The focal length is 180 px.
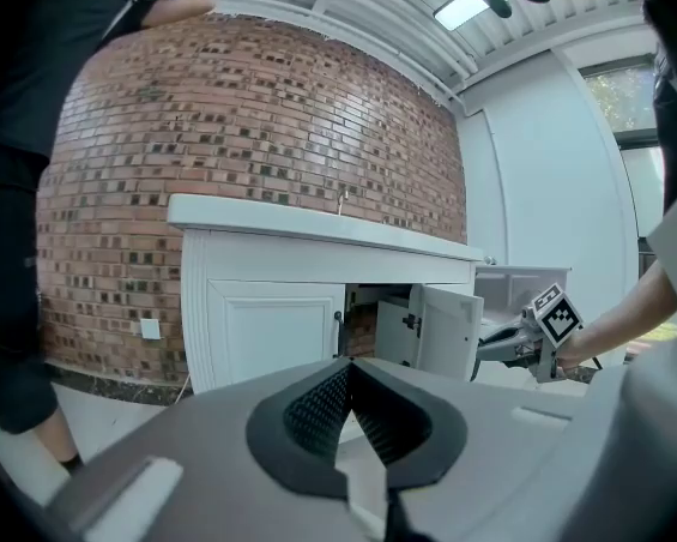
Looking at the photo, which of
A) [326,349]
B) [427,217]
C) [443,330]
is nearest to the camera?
[326,349]

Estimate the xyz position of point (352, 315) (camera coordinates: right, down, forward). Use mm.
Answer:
(78, 251, 985)

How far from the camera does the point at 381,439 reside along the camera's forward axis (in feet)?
0.227

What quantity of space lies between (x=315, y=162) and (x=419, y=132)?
1.037 meters

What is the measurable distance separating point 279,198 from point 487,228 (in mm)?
1694

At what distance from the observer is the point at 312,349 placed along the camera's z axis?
0.395m

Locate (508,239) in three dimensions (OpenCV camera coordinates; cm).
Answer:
(139.8, -26.8, 112.8)

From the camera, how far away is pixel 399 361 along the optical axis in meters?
0.613

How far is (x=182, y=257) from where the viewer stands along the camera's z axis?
0.907 feet

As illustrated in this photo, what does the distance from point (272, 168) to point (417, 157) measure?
1.071 metres

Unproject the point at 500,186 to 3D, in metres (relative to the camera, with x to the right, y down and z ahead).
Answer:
(1.417, -0.759, 1.167)

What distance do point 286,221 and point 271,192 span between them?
57.3 centimetres

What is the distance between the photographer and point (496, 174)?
3.878 ft

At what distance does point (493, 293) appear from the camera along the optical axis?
4.034 feet

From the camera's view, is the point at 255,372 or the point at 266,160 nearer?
the point at 255,372

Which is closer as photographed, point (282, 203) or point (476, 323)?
point (476, 323)

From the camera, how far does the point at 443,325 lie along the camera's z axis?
45.6 cm

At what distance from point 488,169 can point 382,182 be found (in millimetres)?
1213

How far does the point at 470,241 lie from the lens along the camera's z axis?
4.844 ft

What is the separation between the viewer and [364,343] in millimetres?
1030

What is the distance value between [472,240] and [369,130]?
4.375 ft

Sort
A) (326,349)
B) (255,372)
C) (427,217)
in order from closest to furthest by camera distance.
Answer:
(255,372)
(326,349)
(427,217)

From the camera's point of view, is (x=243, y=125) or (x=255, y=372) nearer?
(x=255, y=372)
